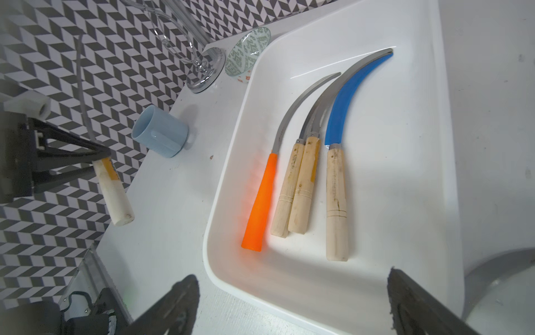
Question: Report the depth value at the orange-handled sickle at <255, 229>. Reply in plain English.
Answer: About 261 mm.

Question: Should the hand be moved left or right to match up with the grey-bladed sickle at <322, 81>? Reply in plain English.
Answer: right

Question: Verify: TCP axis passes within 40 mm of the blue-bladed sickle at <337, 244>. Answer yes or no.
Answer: No

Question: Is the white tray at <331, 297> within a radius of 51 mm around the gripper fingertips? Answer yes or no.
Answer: No

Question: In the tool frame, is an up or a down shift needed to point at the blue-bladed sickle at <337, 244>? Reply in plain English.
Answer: To aim directly at the blue-bladed sickle at <337, 244>, the end effector must shift, in its own frame, down.

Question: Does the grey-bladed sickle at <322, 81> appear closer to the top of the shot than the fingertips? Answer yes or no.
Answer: Yes.

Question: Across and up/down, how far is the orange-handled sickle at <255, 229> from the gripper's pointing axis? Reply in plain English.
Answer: The sideways and vertical offset from the gripper's axis to the orange-handled sickle at <255, 229> is 35 mm to the left and 94 mm down.

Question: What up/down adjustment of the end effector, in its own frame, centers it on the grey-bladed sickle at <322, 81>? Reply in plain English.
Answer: The gripper's vertical error to the grey-bladed sickle at <322, 81>, expressed in its own frame, is 76 mm up.

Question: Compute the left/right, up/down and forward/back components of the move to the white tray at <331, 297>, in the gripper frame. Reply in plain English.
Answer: In the end effector's own frame, reaching the white tray at <331, 297> takes a move of 52 mm to the right, 101 mm down and 55 mm forward.

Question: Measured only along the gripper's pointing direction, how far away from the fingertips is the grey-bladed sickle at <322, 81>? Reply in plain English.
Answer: About 287 mm along the axis.

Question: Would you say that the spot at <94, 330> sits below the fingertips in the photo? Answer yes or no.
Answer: Yes.

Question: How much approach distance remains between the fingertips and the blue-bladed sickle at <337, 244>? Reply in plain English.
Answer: Around 84 mm to go.

